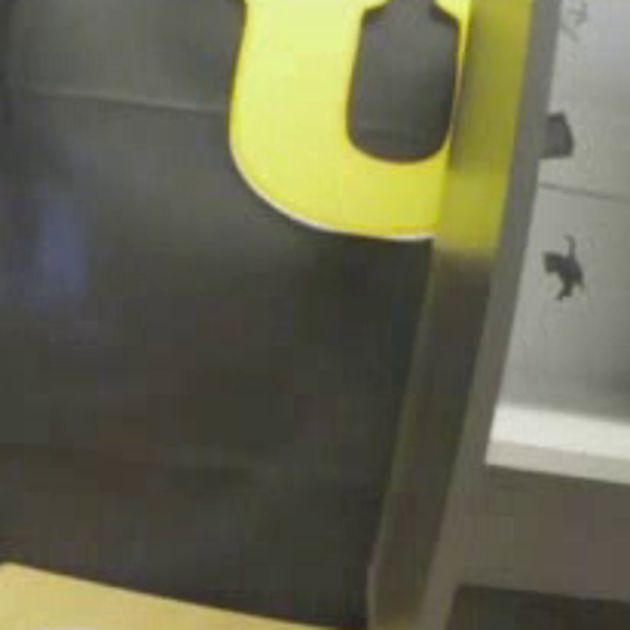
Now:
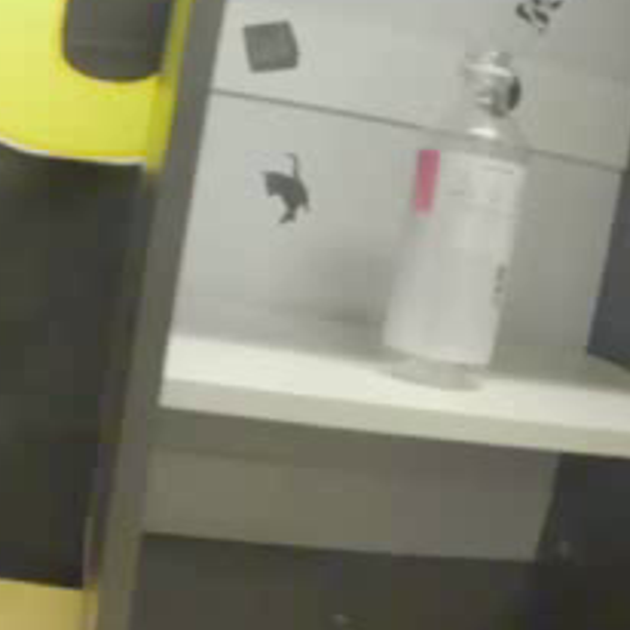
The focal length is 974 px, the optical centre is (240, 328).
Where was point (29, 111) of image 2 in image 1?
[320, 189]
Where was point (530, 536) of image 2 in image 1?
out of view
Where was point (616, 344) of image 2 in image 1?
out of view
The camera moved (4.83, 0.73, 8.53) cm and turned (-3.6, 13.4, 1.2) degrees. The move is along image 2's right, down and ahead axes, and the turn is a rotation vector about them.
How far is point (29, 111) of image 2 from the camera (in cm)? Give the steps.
Same point in image 1: (320, 189)
Lens distortion: too large to triangulate
Depth ~ 87.6 cm
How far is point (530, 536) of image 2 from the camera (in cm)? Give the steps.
Same point in image 1: out of view, so can't triangulate
Depth ~ 80.9 cm
